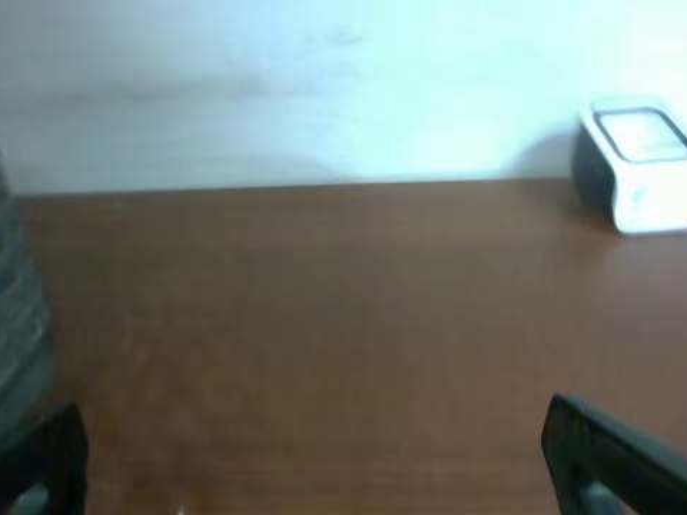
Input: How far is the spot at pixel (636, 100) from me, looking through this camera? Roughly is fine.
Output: 0.52 meters.
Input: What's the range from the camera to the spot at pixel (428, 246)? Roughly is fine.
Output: 0.47 meters.
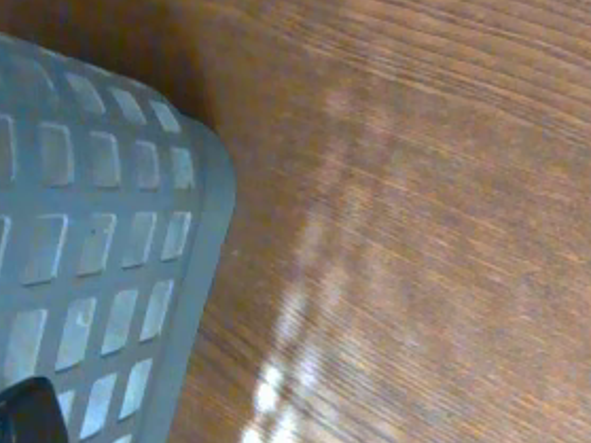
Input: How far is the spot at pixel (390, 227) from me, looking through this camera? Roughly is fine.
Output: 0.31 meters.
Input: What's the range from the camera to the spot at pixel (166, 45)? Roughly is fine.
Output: 0.38 meters.
